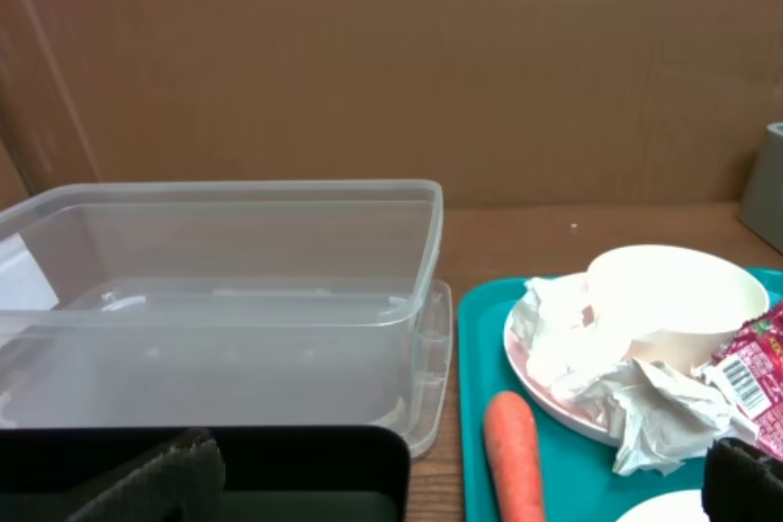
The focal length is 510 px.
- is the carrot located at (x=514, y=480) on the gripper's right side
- yes
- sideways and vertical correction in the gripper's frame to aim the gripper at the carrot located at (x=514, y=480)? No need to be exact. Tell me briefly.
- Shift 3 cm right and 13 cm down.
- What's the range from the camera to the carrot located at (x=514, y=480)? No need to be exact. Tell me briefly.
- I'd say 26 cm.
